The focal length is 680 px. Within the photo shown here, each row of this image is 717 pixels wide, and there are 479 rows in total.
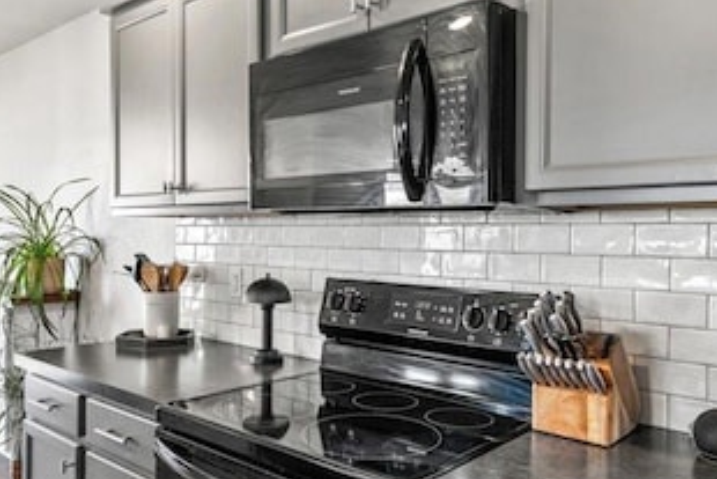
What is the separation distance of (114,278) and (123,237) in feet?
0.75

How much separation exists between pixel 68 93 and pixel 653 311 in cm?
316

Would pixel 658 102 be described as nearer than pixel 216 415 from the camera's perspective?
Yes

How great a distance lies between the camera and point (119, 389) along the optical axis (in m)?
1.88

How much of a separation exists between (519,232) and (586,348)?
0.43 metres

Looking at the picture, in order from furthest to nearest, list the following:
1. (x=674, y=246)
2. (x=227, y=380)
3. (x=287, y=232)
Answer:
(x=287, y=232), (x=227, y=380), (x=674, y=246)

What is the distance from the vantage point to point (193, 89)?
7.40 ft

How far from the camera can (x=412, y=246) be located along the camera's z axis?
205cm

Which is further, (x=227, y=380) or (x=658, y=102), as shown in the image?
(x=227, y=380)

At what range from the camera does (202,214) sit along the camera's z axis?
2338 millimetres

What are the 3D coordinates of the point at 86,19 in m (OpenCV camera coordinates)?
(-1.40, -1.13, 3.46)

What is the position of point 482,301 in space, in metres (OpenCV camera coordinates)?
(0.32, 0.16, 1.79)

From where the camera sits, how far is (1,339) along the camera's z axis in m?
3.28

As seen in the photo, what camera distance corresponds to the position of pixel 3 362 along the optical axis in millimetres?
3260

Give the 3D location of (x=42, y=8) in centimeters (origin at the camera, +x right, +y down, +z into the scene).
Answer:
(-157, -115, 331)

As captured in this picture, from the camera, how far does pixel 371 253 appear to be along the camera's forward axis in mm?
2168

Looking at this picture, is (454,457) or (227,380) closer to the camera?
(454,457)

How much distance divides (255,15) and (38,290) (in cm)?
199

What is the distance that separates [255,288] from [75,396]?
640 millimetres

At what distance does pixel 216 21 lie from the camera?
2171 millimetres

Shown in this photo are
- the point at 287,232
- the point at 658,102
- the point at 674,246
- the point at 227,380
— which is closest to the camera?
the point at 658,102

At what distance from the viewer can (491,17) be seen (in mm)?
1439

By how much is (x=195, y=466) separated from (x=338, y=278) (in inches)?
31.1
